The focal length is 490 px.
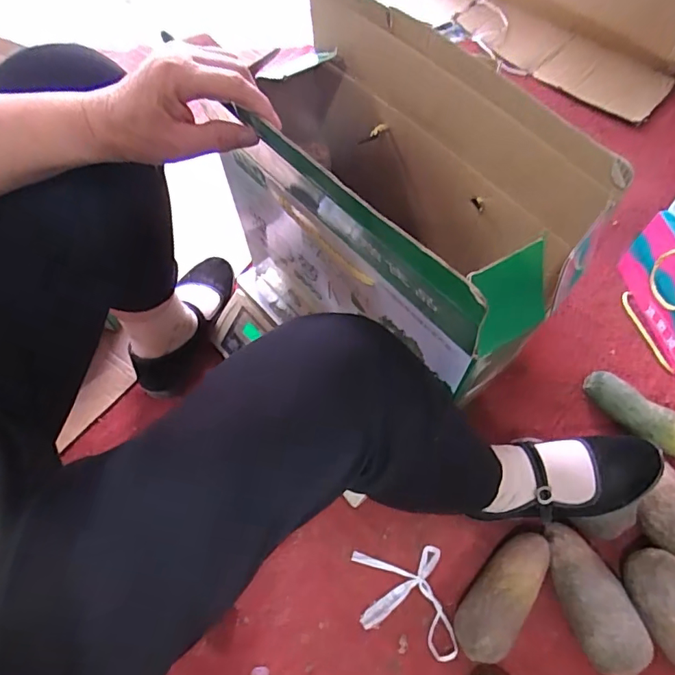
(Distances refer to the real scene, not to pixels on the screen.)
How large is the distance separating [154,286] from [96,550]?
321 millimetres

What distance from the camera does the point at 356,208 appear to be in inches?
12.77

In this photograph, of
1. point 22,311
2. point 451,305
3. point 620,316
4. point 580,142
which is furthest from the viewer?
point 620,316

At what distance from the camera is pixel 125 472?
32.5 cm

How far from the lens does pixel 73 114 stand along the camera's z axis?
34.3 cm

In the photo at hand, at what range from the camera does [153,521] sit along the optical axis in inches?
12.85

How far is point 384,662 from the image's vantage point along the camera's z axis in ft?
1.89

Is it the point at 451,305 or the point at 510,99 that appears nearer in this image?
the point at 451,305

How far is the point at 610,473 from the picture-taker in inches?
21.25

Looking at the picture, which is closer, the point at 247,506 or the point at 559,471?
the point at 247,506

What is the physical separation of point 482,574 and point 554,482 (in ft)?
0.47

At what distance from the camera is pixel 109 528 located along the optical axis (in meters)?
0.32

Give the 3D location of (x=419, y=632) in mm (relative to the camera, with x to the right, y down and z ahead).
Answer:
(100, 356, 586)

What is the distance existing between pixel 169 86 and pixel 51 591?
1.085 feet

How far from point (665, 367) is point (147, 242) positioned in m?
0.76

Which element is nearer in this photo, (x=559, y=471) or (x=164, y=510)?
(x=164, y=510)

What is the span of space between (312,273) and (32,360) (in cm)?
27.5

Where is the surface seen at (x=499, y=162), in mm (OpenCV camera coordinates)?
(143, -154, 431)

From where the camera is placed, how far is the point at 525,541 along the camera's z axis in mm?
585

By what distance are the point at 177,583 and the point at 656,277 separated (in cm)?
75.6

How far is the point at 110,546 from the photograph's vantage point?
323 mm

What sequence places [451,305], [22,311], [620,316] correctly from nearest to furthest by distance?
[451,305] → [22,311] → [620,316]

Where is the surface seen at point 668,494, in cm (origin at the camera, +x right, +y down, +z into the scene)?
(41.0, 19.4, 58.8)
